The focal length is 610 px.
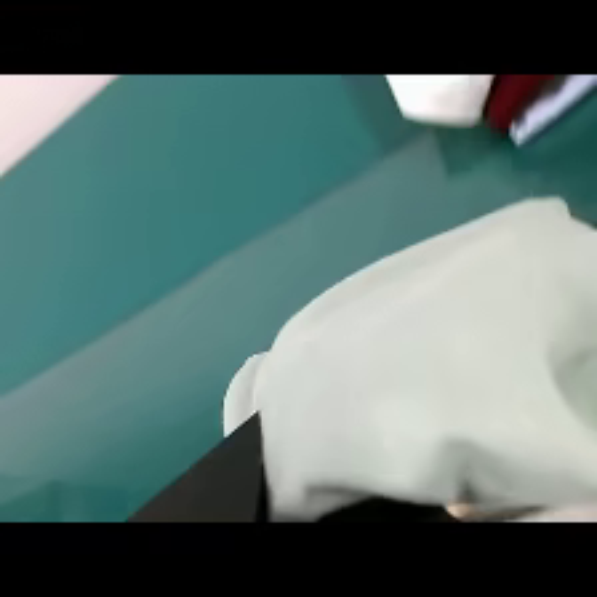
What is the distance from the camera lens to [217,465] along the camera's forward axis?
127 millimetres

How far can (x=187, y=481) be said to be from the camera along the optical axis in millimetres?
117

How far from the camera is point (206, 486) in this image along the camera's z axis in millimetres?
116

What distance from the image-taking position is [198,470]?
124mm
